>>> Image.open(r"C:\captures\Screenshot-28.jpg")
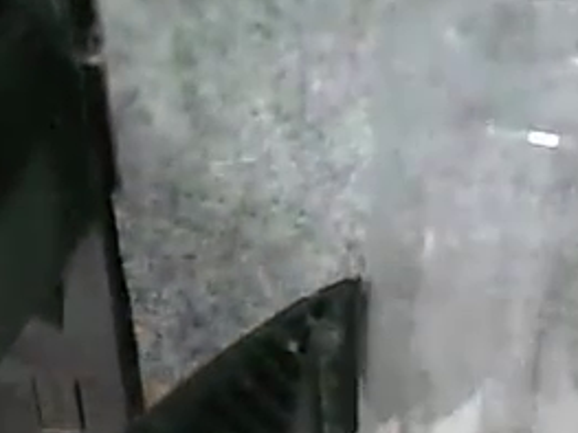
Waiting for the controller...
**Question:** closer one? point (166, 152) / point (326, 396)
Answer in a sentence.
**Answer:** Of the two, point (166, 152) and point (326, 396), the one nearest the camera is point (326, 396).

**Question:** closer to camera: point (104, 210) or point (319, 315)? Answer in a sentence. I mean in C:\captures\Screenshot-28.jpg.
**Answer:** When point (104, 210) and point (319, 315) are compared by distance to the camera, the closer is point (319, 315).

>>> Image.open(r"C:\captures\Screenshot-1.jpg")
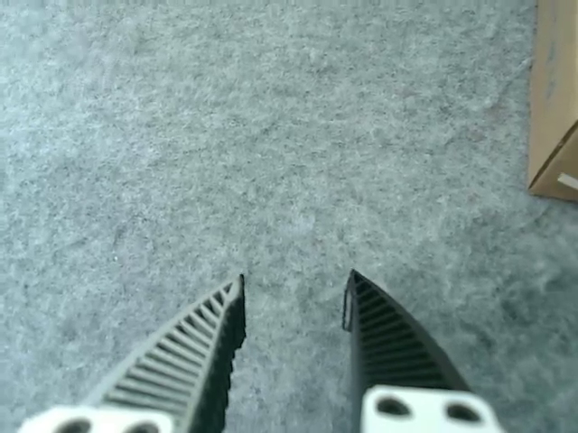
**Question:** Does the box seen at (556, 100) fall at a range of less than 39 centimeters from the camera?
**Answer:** Yes

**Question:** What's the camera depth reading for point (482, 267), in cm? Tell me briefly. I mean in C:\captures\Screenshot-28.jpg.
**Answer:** Point (482, 267) is at a depth of 14 centimeters.

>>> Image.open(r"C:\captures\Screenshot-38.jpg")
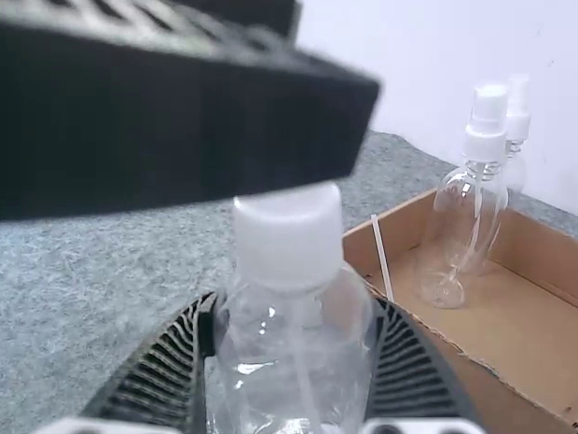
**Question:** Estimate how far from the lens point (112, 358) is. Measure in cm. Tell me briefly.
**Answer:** Point (112, 358) lies at roughly 25 centimeters from the camera.

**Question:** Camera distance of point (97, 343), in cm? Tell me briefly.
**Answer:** Along the camera's viewing axis, point (97, 343) is 25 centimeters out.

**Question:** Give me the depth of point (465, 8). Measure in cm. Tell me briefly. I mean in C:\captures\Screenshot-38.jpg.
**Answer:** Measured from the camera, point (465, 8) is 43 centimeters away.

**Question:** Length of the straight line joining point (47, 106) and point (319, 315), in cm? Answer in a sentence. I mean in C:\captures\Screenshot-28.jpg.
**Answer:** The segment joining point (47, 106) and point (319, 315) has a length of 4 centimeters.

